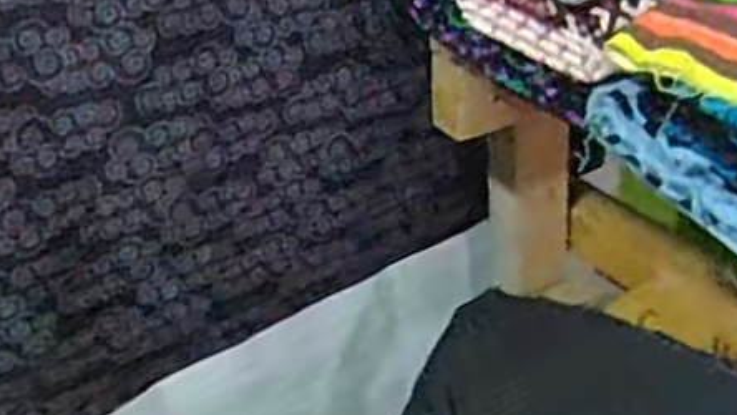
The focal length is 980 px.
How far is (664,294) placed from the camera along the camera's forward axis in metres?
0.770

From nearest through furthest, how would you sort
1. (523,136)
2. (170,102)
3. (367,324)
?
(170,102) → (523,136) → (367,324)

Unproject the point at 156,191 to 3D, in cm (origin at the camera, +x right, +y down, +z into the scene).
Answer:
(-14.5, -1.2, 69.4)

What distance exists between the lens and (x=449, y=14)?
633 mm

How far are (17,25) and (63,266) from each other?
0.170 m

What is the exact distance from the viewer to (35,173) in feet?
2.081

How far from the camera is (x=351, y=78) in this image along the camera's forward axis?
0.751 meters

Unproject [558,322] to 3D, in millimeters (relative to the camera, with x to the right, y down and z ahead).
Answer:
(146, 88, 752)

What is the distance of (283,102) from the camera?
72.6cm

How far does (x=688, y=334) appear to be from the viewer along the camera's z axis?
76.1 centimetres

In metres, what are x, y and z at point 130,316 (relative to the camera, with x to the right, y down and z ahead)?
(-0.170, 0.077, 0.729)

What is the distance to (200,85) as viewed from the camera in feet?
2.226

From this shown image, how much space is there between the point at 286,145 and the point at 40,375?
23.2cm

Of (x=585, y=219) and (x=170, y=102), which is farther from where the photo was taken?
(x=585, y=219)

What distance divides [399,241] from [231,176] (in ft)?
0.606

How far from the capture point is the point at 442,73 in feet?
2.196

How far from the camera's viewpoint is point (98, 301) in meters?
0.706

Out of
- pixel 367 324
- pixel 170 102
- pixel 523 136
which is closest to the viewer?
pixel 170 102

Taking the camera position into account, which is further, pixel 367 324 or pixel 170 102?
pixel 367 324

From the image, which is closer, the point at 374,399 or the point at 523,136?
the point at 523,136

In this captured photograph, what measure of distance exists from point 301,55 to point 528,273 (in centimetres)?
27.1

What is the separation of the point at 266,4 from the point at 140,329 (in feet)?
0.836

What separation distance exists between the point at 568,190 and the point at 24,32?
44.6cm
